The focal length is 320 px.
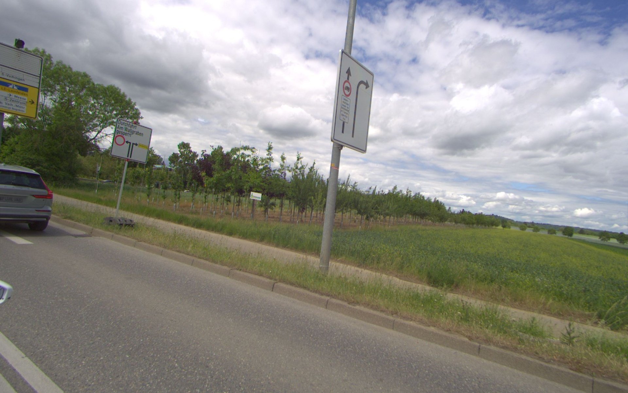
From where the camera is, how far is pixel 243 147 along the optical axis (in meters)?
23.2

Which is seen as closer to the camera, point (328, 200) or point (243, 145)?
point (243, 145)

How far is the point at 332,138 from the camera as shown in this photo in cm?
561

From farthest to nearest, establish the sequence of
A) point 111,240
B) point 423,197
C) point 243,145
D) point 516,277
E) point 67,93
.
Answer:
point 423,197
point 67,93
point 243,145
point 516,277
point 111,240

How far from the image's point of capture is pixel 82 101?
105 ft

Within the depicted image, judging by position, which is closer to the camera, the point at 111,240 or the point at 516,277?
the point at 111,240

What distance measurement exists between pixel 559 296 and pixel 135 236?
1218 centimetres

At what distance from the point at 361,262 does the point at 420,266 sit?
224 cm

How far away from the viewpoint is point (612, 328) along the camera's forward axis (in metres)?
8.55

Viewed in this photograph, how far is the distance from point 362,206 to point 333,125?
24.2 m

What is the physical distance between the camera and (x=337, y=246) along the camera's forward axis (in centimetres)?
1439

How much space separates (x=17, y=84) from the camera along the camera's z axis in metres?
17.8

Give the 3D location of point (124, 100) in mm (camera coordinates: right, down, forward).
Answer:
(-21068, -11144, 35553)

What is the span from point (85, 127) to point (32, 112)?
1965 centimetres

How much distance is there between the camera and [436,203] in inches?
3085

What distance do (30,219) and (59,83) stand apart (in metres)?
36.2

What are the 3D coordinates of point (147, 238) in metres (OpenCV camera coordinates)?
(-3.93, 0.74, 7.58)

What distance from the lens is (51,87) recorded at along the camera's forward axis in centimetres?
3095

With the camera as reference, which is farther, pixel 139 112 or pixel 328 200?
pixel 139 112

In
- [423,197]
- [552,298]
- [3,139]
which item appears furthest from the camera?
[423,197]

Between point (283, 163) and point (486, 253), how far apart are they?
17.3m

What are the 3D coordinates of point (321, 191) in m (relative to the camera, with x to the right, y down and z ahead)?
(0.53, -1.13, 26.91)

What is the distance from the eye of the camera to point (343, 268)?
11831 mm
